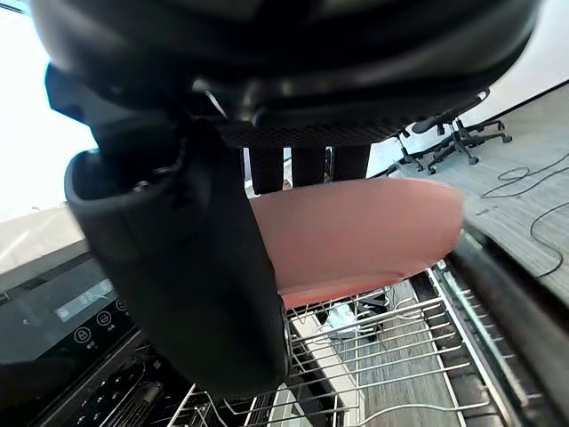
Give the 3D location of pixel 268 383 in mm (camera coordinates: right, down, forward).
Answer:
(-5, 46, 74)

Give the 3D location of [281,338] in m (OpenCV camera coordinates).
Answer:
(-0.002, 0.033, 0.072)

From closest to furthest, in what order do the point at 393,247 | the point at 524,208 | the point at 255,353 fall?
the point at 255,353 → the point at 393,247 → the point at 524,208

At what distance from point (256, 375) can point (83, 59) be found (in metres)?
0.077

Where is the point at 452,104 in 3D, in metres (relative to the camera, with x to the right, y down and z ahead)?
(0.034, -0.023, 0.055)

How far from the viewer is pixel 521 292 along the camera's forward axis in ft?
0.671

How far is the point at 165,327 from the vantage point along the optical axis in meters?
0.058

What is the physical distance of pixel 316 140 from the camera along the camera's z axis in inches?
2.89

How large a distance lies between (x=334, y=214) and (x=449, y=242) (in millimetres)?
44

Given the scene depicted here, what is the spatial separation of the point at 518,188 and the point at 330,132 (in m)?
1.867

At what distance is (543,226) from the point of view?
1.090 metres

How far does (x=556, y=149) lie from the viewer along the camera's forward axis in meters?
1.594

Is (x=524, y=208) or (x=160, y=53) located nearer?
(x=160, y=53)

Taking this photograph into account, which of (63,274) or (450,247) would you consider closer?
(450,247)

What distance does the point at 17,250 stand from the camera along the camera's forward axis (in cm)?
23.7

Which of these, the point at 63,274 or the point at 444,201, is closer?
the point at 444,201

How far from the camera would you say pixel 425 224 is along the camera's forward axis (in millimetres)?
89

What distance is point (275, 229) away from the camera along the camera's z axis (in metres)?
0.079

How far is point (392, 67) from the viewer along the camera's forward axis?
0.156ft

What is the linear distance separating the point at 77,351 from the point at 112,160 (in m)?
0.325

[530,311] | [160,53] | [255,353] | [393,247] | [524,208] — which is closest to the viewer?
[160,53]

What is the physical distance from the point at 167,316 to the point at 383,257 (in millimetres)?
65

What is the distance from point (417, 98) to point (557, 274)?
3.935 ft
